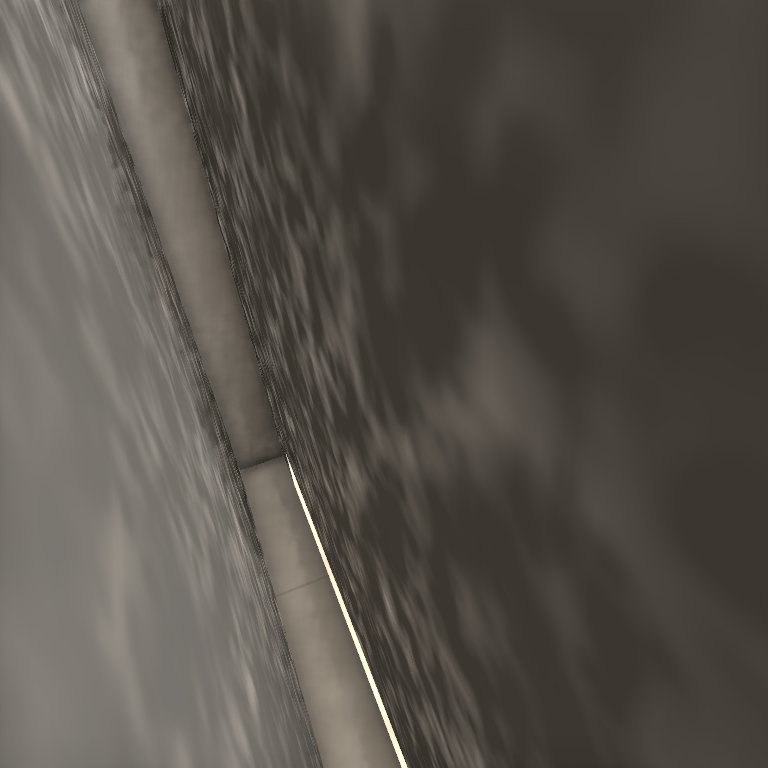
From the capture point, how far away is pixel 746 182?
69 mm

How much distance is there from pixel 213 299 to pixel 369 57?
38.97 inches

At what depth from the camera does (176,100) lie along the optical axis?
2.994ft

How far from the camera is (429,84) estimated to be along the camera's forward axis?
0.444 ft

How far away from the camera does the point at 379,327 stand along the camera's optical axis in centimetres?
23.9

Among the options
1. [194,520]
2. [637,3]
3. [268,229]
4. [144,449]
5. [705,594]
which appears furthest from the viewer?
[268,229]

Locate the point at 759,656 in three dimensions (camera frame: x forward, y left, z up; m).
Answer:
(0.090, -0.056, -0.041)

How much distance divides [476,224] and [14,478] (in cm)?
10.3

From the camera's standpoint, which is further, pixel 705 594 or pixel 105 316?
pixel 105 316

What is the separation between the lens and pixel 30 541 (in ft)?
0.329

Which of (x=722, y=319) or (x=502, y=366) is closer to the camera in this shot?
(x=722, y=319)

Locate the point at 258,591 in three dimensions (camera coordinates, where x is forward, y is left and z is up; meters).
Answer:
(0.647, 0.135, -0.223)

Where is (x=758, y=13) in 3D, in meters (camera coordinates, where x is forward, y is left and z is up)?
(0.062, -0.038, 0.038)

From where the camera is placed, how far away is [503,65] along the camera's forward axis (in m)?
0.106

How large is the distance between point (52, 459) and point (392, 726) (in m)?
0.770

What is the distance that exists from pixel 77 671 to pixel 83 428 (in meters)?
0.070

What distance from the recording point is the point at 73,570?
0.116 meters

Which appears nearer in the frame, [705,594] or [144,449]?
[705,594]

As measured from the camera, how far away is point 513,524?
0.167 meters

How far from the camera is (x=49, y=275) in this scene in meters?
0.171

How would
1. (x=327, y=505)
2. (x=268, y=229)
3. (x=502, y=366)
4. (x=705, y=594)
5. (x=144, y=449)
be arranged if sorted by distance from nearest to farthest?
(x=705, y=594), (x=502, y=366), (x=144, y=449), (x=268, y=229), (x=327, y=505)

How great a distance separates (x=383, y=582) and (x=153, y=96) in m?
0.810

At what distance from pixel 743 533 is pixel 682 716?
0.171ft
